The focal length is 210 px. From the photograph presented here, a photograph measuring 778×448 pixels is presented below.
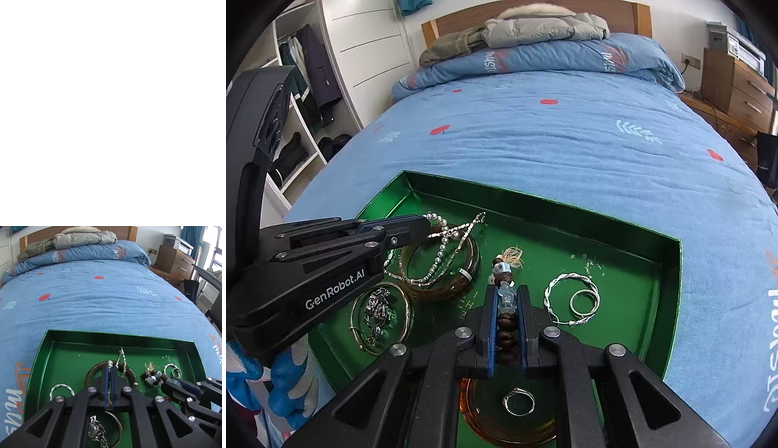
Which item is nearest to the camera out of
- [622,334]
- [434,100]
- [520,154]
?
[622,334]

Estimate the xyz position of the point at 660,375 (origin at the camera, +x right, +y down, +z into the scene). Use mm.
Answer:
(84, 76, 74)

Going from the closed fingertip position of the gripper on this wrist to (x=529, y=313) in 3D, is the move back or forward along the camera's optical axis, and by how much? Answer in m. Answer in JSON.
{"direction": "back", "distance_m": 0.041}

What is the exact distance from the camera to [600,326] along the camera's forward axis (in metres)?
0.13

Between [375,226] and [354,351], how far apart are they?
125mm

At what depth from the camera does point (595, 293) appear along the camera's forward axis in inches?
5.43

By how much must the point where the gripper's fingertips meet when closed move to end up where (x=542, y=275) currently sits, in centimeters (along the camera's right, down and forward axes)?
(2.6, -0.5, 3.0)

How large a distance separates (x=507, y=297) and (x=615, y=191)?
176 millimetres

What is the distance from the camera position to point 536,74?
669 millimetres

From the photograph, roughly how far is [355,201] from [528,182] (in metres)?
0.28

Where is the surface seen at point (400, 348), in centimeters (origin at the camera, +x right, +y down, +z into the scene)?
(-3.7, 4.0, 6.0)

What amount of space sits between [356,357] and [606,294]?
0.22 metres

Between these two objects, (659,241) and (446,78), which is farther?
(446,78)

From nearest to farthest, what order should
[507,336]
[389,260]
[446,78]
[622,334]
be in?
[507,336] < [622,334] < [389,260] < [446,78]

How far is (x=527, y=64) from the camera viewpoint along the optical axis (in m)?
0.72

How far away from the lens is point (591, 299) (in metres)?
0.14

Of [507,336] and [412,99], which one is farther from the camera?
[412,99]

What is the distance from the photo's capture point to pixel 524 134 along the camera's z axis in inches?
12.41

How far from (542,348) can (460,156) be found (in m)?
0.29

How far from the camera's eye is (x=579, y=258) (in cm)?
16.1

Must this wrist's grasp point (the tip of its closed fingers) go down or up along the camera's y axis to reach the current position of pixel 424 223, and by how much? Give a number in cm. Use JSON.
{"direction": "up", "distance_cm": 4.5}

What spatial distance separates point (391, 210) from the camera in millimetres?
234

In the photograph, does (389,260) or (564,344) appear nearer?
(564,344)

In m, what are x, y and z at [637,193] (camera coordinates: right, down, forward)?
(0.146, -0.047, 0.204)

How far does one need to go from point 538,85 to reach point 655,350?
70.4 cm

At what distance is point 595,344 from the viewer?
121mm

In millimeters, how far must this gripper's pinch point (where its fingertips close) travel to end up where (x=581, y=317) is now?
54
